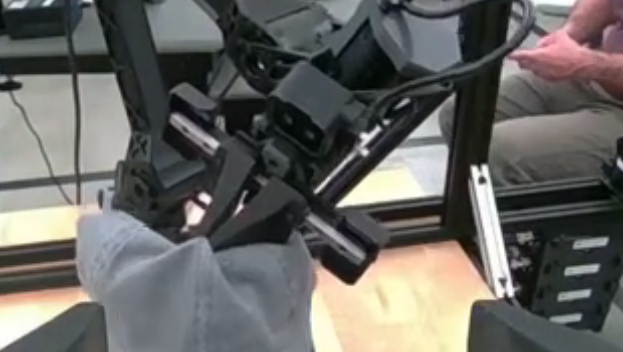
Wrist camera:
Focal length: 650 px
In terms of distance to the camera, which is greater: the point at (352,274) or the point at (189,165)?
The point at (189,165)
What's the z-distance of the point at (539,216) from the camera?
~34.2 inches
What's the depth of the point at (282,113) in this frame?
~17.2 inches
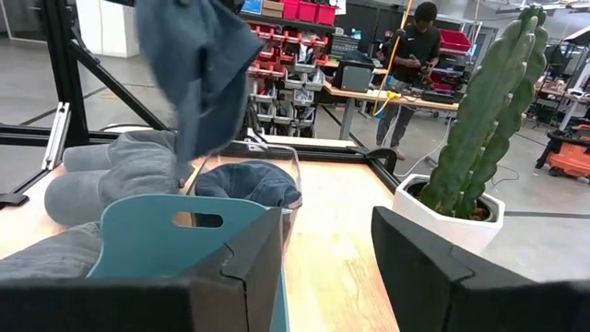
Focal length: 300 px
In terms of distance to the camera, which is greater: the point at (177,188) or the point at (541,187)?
The point at (541,187)
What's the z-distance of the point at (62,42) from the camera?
~23.2 inches
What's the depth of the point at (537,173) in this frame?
~139.3 inches
